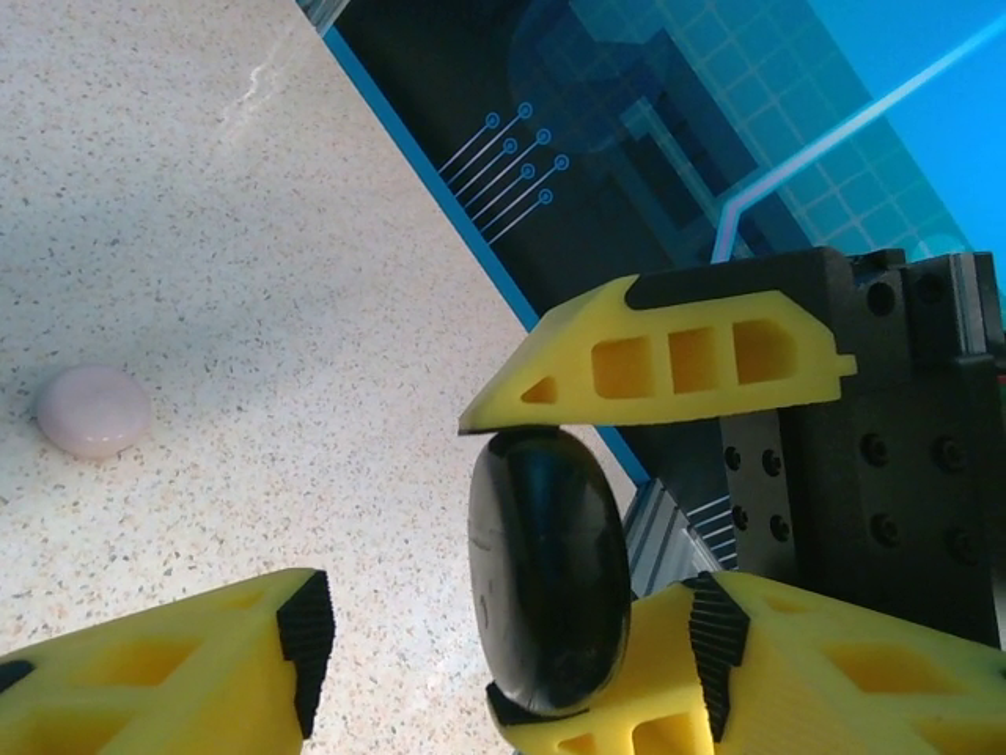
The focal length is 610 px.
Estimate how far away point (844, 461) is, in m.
0.129
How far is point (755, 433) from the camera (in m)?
0.152
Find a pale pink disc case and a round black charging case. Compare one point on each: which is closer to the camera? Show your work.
Pale pink disc case: at (95, 412), depth ≈ 30.0 cm
Round black charging case: at (543, 576), depth ≈ 9.0 cm
Comparison: 9.0 < 30.0
Closer to the camera: round black charging case
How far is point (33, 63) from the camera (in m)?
0.400
